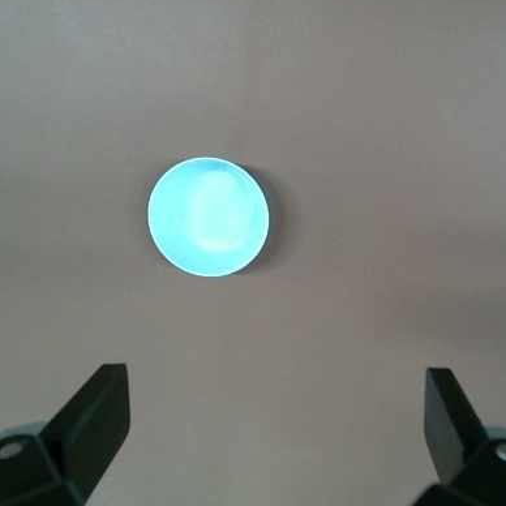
To be in line with the blue bowl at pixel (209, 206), the fingertips should slide 9.7 cm to the left.
In the gripper's frame, the blue bowl's up/down displacement from the approach line is 0.5 cm up.
The distance between the lens and the blue bowl is 53.1 cm.
